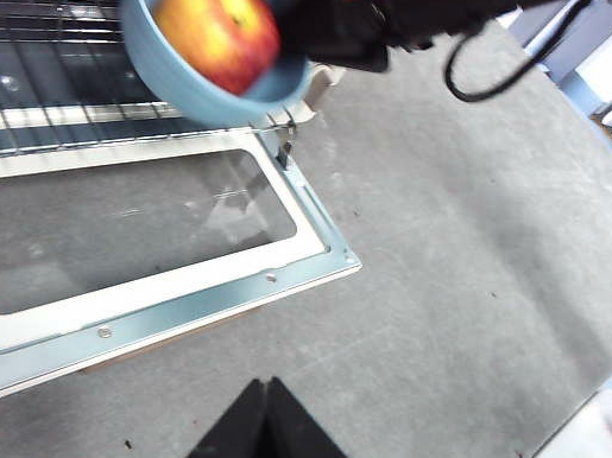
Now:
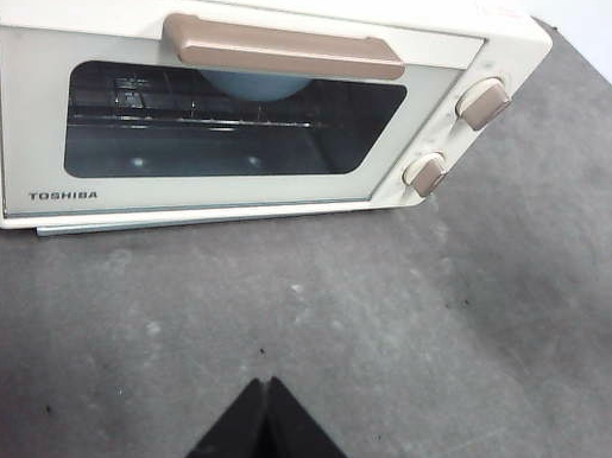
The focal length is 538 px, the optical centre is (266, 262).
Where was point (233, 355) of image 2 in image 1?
[127, 274]
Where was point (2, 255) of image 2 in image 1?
out of view
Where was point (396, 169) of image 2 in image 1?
hidden
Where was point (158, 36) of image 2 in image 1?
out of view
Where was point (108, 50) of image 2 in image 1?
out of view
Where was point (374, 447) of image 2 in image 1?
[273, 352]
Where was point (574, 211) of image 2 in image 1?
[451, 127]
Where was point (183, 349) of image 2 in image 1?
[71, 271]
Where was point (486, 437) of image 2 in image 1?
[375, 334]
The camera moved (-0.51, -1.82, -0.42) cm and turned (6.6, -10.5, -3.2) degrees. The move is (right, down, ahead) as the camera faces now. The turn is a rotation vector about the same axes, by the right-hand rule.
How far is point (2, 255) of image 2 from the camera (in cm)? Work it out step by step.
Match in image 1: out of view, so can't triangulate
Estimated depth: about 37.6 cm
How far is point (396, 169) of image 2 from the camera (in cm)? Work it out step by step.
Match in image 1: hidden, so can't triangulate
Estimated depth: about 46.2 cm
